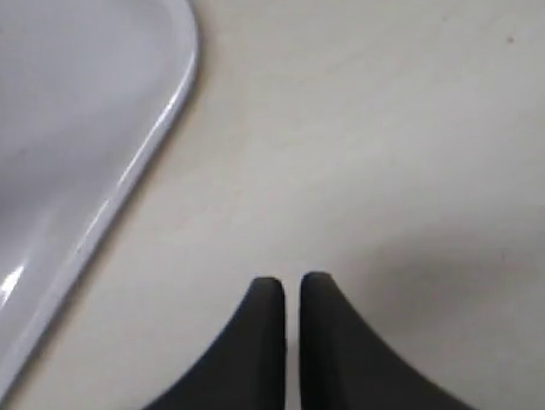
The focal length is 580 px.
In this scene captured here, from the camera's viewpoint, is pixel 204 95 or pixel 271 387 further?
pixel 204 95

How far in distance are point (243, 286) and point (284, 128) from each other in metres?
0.053

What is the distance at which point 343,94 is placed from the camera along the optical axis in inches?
7.24

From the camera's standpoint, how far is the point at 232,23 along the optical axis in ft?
0.628

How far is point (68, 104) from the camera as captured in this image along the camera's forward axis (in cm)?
20.2

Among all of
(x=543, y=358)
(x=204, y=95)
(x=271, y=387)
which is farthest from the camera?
(x=204, y=95)

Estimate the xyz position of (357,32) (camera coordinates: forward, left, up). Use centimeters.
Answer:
(18.4, -2.7, 5.4)

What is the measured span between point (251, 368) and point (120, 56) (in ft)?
0.484

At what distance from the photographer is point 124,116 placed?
198 mm

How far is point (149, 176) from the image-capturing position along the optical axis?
0.196 metres

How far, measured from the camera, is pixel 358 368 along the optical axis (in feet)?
0.263

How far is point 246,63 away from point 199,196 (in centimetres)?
4.6

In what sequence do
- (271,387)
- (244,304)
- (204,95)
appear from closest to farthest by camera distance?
1. (271,387)
2. (244,304)
3. (204,95)

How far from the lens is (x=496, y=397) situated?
0.570 ft

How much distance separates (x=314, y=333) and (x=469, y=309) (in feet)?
0.324

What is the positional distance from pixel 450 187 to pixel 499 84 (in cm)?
3.4

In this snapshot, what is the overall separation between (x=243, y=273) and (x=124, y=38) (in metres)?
0.089

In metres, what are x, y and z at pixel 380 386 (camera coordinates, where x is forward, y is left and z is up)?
(0.075, -0.013, -0.023)

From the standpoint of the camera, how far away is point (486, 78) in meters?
0.176

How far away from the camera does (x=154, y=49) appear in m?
0.197

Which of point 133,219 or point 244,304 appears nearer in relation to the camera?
point 244,304

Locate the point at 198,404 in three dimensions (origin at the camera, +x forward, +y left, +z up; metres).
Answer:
(0.071, 0.009, -0.024)

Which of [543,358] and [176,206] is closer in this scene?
[543,358]
